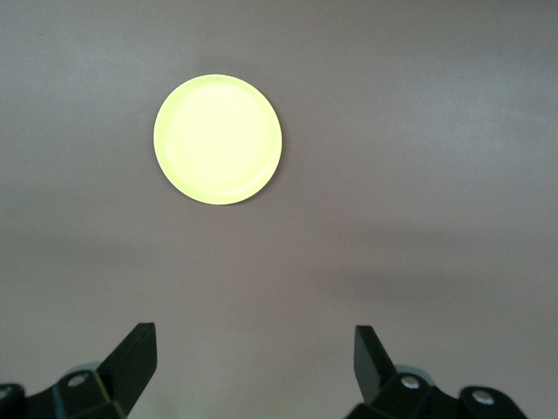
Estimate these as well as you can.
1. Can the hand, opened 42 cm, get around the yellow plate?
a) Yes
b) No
a) Yes
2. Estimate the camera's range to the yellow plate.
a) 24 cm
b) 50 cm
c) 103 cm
b) 50 cm
